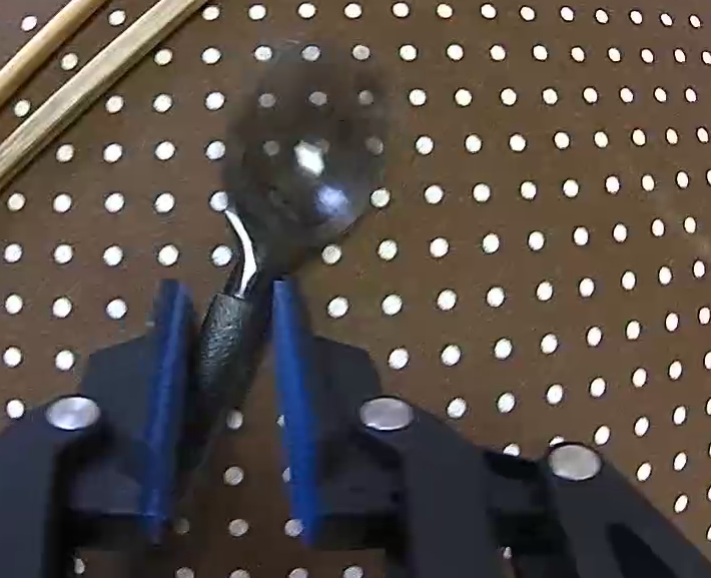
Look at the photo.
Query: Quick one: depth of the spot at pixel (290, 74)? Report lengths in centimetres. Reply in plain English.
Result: Along the camera's viewing axis, the spot at pixel (290, 74) is 13.2 cm out.
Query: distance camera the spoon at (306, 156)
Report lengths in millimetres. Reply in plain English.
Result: The range from the camera to the spoon at (306, 156) is 131 mm.
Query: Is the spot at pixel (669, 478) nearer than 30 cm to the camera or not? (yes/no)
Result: yes
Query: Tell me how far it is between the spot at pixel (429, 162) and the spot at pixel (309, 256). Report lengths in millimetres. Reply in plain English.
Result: The direct distance between the spot at pixel (429, 162) and the spot at pixel (309, 256) works out to 34 mm.
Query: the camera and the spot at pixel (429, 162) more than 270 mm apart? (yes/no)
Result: no
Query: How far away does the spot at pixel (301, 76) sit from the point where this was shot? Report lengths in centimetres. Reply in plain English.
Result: Relative to the camera, the spot at pixel (301, 76) sits at a depth of 13.3 cm.
